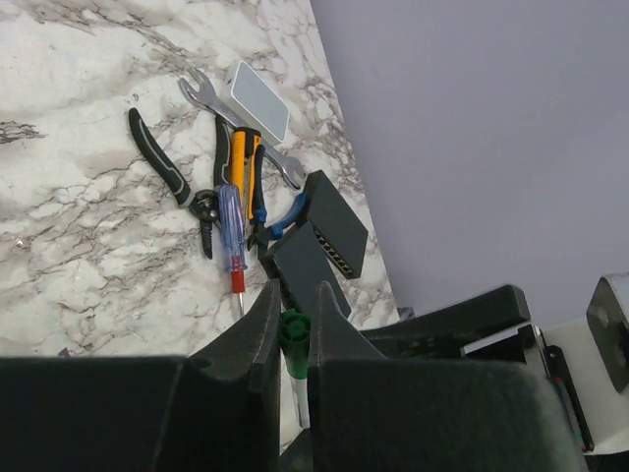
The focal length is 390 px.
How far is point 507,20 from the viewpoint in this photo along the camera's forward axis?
625mm

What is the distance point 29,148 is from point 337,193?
42.2 cm

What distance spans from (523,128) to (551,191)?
0.383ft

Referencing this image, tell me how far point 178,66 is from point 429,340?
39.9cm

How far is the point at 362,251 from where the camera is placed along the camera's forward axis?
658mm

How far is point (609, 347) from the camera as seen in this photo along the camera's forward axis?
0.558 feet

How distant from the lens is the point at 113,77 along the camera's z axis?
363 mm

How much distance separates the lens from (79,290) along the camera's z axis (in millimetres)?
301

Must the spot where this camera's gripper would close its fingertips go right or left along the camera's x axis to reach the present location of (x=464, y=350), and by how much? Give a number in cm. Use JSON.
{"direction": "right", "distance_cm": 9.5}

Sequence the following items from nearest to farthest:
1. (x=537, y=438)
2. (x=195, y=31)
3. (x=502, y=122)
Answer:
(x=537, y=438), (x=195, y=31), (x=502, y=122)

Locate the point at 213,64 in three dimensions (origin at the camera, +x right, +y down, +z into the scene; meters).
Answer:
(-0.131, -0.222, 0.481)

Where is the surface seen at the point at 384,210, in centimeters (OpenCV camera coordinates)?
(13.8, -6.2, 79.6)

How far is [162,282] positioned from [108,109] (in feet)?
0.549

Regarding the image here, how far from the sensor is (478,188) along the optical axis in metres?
0.703

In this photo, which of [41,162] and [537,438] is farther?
[41,162]

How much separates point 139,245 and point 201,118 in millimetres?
177

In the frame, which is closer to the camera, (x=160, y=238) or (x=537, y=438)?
(x=537, y=438)

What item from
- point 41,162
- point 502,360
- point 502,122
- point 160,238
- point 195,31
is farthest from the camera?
point 502,122

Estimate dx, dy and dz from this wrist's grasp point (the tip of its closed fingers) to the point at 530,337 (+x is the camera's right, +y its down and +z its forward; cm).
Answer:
(12.1, 3.3, 5.6)

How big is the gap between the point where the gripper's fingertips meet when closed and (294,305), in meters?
0.020

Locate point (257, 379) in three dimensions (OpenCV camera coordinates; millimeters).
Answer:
(-10, 22, 62)

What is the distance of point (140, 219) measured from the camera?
0.357 meters

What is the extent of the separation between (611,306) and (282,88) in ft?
1.794

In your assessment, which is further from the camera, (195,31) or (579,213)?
(579,213)

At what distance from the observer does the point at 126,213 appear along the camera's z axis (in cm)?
34.7

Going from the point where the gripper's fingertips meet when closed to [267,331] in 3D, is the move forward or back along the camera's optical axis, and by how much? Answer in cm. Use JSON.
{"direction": "back", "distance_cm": 5.5}

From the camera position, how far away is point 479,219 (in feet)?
2.340
